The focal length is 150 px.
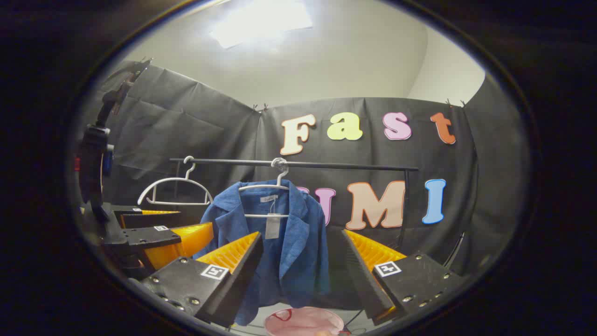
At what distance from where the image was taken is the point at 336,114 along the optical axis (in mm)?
989

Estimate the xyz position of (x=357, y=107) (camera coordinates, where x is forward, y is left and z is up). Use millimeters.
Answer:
(939, -421, 535)

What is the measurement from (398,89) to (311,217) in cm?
224.5

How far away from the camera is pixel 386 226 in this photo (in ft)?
2.32

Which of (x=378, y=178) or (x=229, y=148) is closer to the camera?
(x=378, y=178)

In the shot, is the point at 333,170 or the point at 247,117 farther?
the point at 247,117

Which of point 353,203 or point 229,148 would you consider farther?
point 229,148

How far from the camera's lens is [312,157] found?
0.97 metres

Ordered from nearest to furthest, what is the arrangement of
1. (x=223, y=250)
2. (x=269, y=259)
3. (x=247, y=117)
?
1. (x=223, y=250)
2. (x=269, y=259)
3. (x=247, y=117)

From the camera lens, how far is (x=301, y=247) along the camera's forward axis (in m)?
0.39

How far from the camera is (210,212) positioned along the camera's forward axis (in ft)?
0.95

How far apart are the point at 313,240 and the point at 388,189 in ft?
1.80

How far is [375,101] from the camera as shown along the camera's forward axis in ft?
2.92

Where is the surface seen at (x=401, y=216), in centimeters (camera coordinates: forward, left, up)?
(67.8, -59.3, -29.5)

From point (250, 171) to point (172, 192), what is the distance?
64.2cm

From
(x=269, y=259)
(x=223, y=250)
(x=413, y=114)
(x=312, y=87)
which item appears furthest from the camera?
(x=312, y=87)

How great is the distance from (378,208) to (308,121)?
841 mm

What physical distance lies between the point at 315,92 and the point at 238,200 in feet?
5.37

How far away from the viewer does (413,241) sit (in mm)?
608

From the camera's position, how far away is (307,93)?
1521 mm

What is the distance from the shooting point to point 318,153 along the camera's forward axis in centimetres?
96.3

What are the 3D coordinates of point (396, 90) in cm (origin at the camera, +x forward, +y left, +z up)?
(146.4, -136.6, 131.0)

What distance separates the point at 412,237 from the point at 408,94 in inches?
84.26
